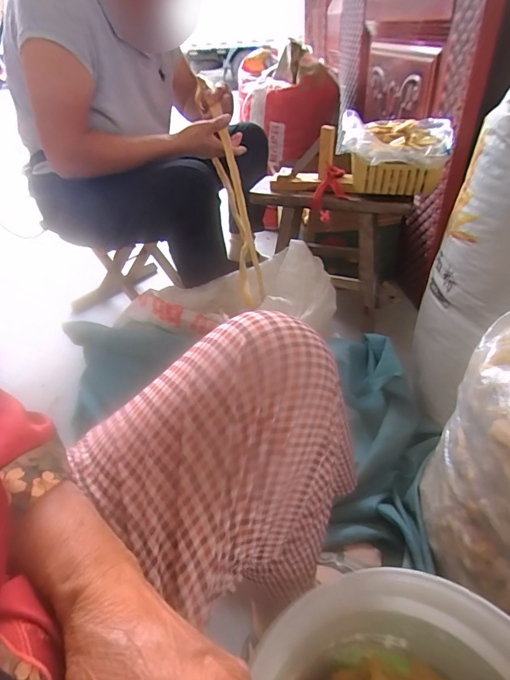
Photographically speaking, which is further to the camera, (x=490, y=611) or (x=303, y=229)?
(x=303, y=229)

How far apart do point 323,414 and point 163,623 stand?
0.17 metres

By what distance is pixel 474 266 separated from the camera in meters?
0.59

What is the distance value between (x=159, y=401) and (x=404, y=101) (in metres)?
1.10

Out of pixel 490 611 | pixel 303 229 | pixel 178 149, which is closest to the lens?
pixel 490 611

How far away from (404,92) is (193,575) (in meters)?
1.20

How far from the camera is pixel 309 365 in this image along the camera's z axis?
29.6cm

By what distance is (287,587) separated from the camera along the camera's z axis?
0.38 metres

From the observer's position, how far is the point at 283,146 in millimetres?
1423

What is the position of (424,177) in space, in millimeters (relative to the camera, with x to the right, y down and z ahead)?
(314, -299, 750)

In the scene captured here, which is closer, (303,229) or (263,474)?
(263,474)

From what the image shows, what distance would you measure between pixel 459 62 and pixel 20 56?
0.82 m

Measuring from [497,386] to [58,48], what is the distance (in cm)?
82.4

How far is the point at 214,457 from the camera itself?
0.28 meters

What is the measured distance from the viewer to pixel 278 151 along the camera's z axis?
1421 mm

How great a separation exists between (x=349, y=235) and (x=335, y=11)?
959 mm

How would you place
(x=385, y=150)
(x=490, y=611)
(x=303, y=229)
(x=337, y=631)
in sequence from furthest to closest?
(x=303, y=229) > (x=385, y=150) > (x=337, y=631) > (x=490, y=611)

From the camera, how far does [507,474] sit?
359 millimetres

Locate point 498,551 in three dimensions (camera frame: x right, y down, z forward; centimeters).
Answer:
(26.0, 22.6, 43.3)

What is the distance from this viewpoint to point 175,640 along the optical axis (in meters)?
0.18

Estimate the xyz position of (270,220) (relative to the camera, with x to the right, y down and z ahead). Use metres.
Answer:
(0.060, -0.454, 1.546)

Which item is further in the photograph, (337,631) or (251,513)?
(337,631)

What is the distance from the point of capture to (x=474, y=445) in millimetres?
420
